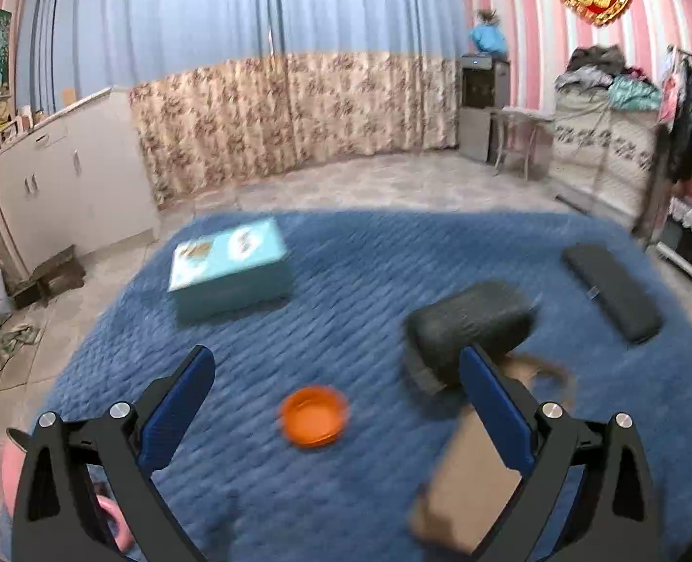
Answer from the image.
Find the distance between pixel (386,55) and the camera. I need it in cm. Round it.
The camera is separated from pixel (386,55) by 199 centimeters.

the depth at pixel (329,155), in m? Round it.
Looking through the camera, pixel (329,155) is about 2.37 meters away.

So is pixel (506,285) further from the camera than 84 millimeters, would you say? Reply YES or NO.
YES

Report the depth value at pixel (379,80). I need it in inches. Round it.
Measured from the camera, pixel (379,80) is 83 inches away.

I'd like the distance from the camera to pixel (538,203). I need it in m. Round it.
Measured from the camera, pixel (538,203) is 1.68 meters away.

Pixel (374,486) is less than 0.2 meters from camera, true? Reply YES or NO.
YES

